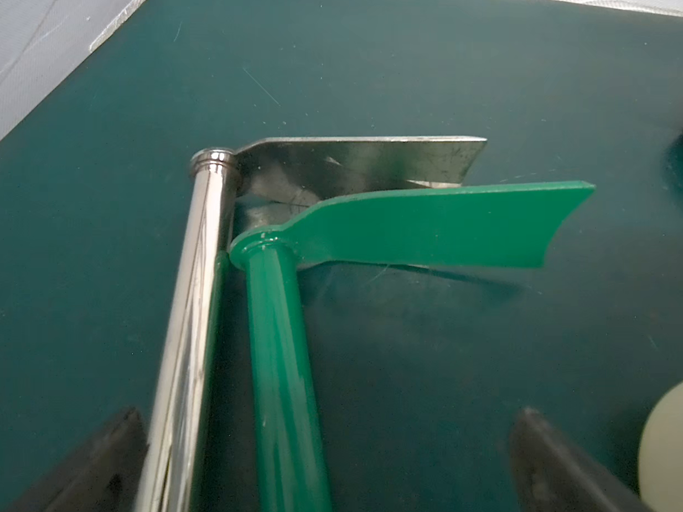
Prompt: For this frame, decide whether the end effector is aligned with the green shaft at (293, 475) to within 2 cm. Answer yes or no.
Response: no

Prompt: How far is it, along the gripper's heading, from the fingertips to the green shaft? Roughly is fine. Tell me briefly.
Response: Something like 1 cm.

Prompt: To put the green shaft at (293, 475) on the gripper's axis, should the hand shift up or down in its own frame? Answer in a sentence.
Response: Move the gripper down.

